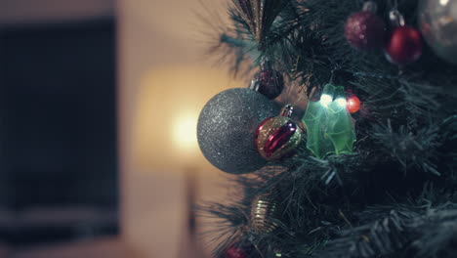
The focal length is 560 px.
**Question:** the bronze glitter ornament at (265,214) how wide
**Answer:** A gripper closing on the bronze glitter ornament at (265,214) needs an opening of about 2.8 cm.

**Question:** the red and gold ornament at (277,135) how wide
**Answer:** The red and gold ornament at (277,135) is roughly 3.9 cm across.

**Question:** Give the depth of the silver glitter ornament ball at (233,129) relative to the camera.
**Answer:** Relative to the camera, the silver glitter ornament ball at (233,129) sits at a depth of 53.7 cm.

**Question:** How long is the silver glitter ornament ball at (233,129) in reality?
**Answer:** The estimate for the length of the silver glitter ornament ball at (233,129) is 8.2 cm.

